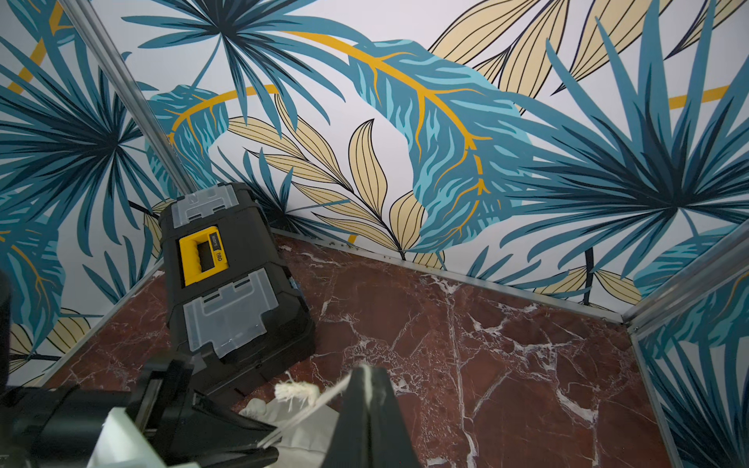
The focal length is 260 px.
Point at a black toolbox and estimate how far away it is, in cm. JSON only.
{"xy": [240, 322], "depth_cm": 40.0}
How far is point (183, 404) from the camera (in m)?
0.171
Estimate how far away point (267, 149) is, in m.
0.619
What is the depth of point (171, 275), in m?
0.465
